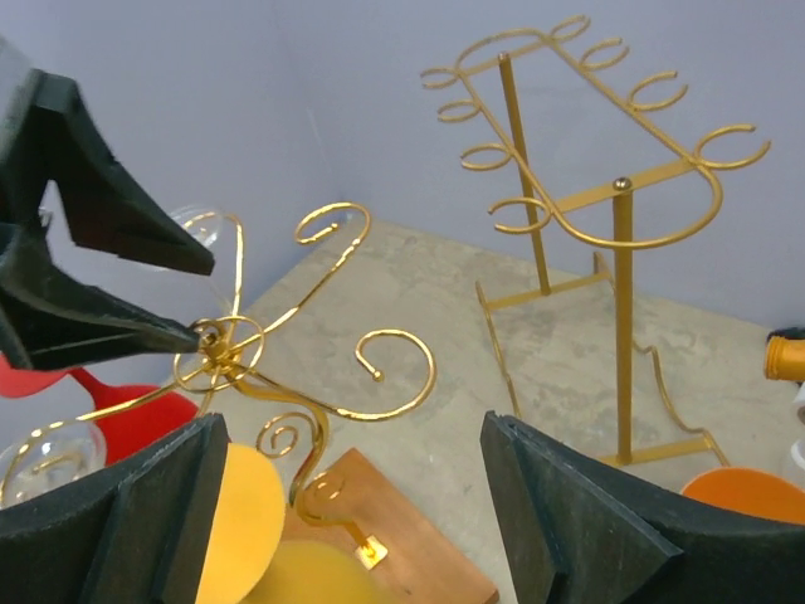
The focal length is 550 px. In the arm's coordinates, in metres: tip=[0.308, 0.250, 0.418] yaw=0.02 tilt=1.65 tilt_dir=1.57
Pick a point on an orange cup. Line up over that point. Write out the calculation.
Orange cup: pixel (750, 491)
Spot straight below the gripper: below the image
Gap right in the image ≈ 0.176 m
Gap up in the image ≈ 0.081 m
Image right, in the arm's axes = (cos(yaw), sin(yaw)) = (cos(0.02), sin(0.02)) = (1.000, 0.020)
Image up, in the arm's axes = (-sin(yaw), cos(yaw)) = (-0.020, 1.000)
Move = gap right × image right + gap up × image up = 0.176 × (1.000, 0.020) + 0.081 × (-0.020, 1.000) = (0.174, 0.085) m
Target = tip + move = (0.308, 0.250) + (0.174, 0.085) = (0.482, 0.335) m
Length of the move = √(0.174² + 0.085²) = 0.194 m
Lined up before moving (within 0.02 m)? 0.194 ≥ 0.02, so no
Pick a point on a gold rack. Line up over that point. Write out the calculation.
Gold rack: pixel (228, 359)
Spot straight below the gripper: below the image
Gap right in the image ≈ -0.104 m
Gap up in the image ≈ 0.120 m
Image right, in the arm's axes = (cos(yaw), sin(yaw)) = (cos(0.02), sin(0.02)) = (1.000, 0.020)
Image up, in the arm's axes = (-sin(yaw), cos(yaw)) = (-0.020, 1.000)
Move = gap right × image right + gap up × image up = -0.104 × (1.000, 0.020) + 0.120 × (-0.020, 1.000) = (-0.106, 0.118) m
Target = tip + move = (0.308, 0.250) + (-0.106, 0.118) = (0.202, 0.368) m
Length of the move = √((-0.106)² + 0.118²) = 0.159 m
Lined up before moving (within 0.02 m)? 0.159 ≥ 0.02, so no
